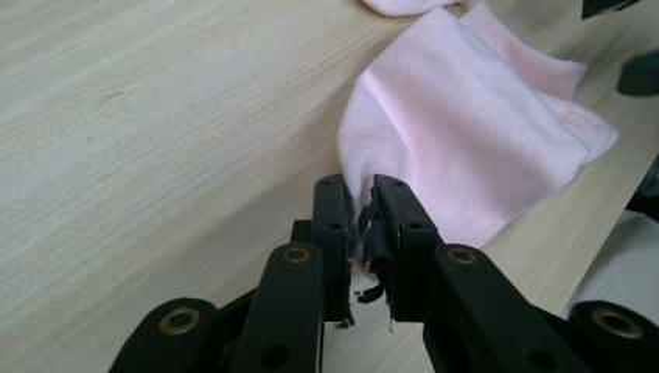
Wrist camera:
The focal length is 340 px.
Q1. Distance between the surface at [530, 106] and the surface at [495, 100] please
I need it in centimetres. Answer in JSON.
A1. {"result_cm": 1.3}

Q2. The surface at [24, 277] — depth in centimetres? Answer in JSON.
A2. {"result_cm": 9.5}

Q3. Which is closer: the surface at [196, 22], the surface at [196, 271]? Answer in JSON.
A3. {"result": "surface at [196, 271]"}

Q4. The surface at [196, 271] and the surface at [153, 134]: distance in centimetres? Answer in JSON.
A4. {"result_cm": 4.8}

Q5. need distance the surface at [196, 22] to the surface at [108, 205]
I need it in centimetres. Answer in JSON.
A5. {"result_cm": 7.5}

